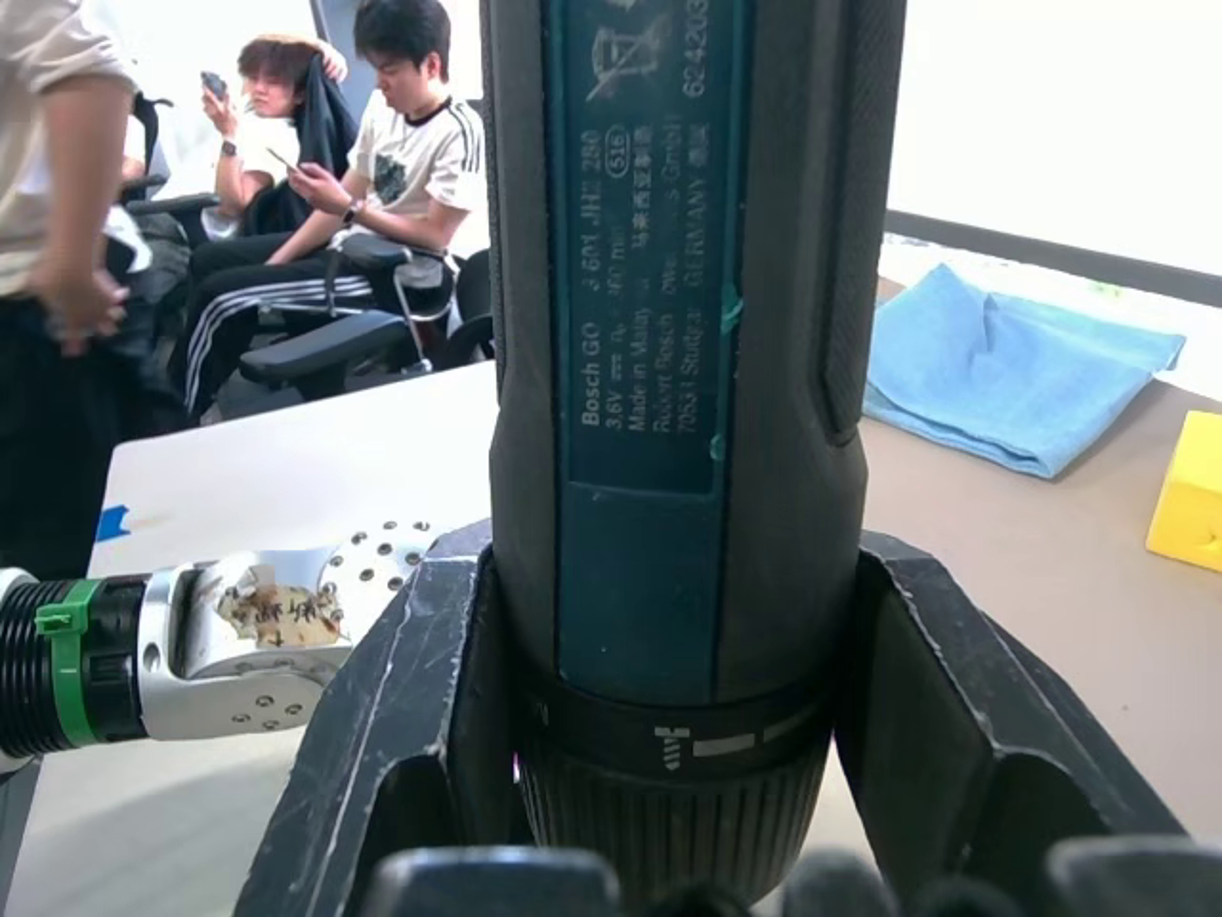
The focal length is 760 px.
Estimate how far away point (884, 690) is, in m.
0.071
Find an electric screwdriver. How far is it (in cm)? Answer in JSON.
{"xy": [684, 295], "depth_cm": 5.8}
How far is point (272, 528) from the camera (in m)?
0.485
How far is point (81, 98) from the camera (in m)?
0.925
